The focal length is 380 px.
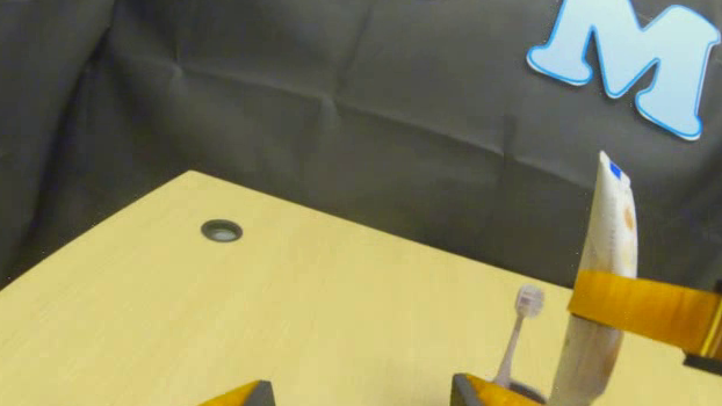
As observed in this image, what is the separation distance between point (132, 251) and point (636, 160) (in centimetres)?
89.3

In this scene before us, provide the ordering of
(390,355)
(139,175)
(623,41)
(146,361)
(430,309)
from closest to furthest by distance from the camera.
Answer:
(146,361) < (390,355) < (430,309) < (623,41) < (139,175)

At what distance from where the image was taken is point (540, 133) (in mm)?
615

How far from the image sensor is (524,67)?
58.1cm

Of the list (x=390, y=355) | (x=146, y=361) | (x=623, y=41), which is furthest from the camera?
(x=623, y=41)

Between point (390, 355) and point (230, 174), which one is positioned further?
point (230, 174)

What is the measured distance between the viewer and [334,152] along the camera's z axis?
664mm

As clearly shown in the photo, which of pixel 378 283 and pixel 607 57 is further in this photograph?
pixel 607 57

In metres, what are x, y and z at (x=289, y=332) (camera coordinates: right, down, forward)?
(-0.067, 0.137, 0.324)

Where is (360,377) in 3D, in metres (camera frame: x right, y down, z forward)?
(0.000, 0.174, 0.294)

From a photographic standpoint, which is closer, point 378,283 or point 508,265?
point 378,283

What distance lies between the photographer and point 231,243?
17.31 inches

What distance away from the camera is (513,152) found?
632mm

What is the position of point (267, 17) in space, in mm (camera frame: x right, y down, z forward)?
(-171, -394, 599)

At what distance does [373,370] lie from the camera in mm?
306

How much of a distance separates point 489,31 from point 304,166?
0.44 meters

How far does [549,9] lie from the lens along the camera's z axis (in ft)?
1.75

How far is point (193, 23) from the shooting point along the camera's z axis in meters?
0.60

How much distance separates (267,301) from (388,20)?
0.55 meters

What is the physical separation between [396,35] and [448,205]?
1.194 ft

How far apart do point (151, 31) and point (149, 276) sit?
1.949 feet

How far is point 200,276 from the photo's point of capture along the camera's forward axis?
1.188 feet

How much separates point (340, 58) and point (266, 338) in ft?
1.73
